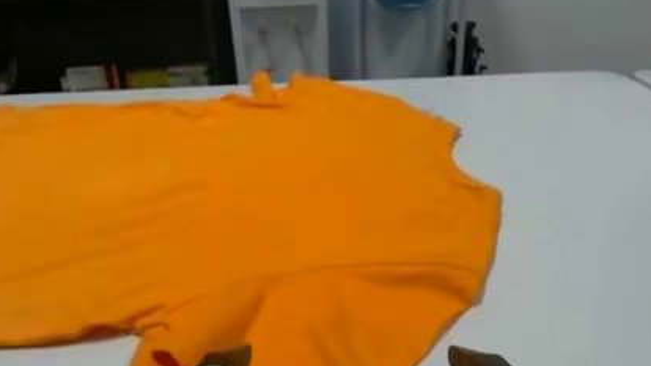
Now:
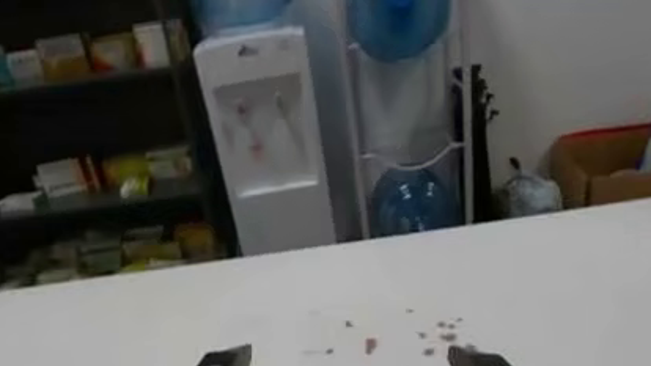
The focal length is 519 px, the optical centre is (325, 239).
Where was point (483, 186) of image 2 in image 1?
hidden
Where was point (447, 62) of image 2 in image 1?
[447, 16]
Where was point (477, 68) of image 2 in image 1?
[472, 25]
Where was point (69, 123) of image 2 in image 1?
[99, 33]
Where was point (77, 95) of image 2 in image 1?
[109, 6]
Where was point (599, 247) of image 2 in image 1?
[528, 88]
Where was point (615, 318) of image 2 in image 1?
[527, 112]
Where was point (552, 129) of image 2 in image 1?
hidden
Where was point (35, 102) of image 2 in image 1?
[69, 9]
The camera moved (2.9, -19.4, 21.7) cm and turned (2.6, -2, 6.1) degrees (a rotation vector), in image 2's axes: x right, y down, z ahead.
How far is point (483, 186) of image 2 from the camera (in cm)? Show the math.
Same point in image 1: hidden, so can't triangulate
Depth by eye ≈ 179.0 cm
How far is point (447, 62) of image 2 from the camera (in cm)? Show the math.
Same point in image 1: (447, 16)
Lens distortion: small
Corrected for the turn = (447, 16) rotated by (-2.6, 2, -6.1) degrees = (441, 29)
Parallax in y = 29 - 62 = -33 px
Pixels from centre = 29 - 239 = -210 px
Depth = (focal length · move down - pixels from centre · move ahead) / parallax = (519 · (-19.4) - (-210) · 21.7) / (-33) = (-10068.6 - (-4557)) / (-33) = -5511.6 / (-33) = 167.0 cm
